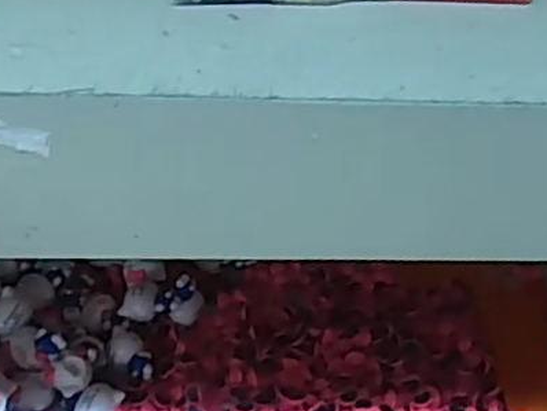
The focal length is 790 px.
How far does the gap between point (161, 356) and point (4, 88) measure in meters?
0.279

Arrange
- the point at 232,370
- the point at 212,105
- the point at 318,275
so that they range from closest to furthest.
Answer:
the point at 212,105 → the point at 232,370 → the point at 318,275

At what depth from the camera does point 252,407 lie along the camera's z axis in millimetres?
452

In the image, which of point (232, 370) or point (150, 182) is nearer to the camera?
point (150, 182)

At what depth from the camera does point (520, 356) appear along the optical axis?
503mm

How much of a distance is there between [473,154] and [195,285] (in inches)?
11.61

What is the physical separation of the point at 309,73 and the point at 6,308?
0.291 m

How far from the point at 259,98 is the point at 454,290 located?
1.134 feet

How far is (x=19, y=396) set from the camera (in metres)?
0.438

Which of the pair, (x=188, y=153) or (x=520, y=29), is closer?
(x=188, y=153)

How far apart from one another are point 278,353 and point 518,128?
28.1cm

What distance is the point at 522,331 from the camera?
20.37 inches

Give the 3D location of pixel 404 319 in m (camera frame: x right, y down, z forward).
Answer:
(0.082, 0.071, 0.499)

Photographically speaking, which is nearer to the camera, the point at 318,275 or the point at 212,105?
the point at 212,105

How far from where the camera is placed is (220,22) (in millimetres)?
252

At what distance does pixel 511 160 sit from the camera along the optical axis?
237 mm

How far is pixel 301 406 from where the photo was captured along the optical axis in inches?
17.75

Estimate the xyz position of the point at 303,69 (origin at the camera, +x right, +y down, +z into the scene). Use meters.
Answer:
(0.009, -0.040, 0.231)

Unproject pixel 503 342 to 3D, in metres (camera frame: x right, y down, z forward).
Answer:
(0.147, 0.088, 0.511)

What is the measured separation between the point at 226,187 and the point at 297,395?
0.248m

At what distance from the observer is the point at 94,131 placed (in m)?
0.220

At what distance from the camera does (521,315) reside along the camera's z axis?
52.6 cm

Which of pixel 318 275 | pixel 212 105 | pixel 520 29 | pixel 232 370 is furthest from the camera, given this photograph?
pixel 318 275
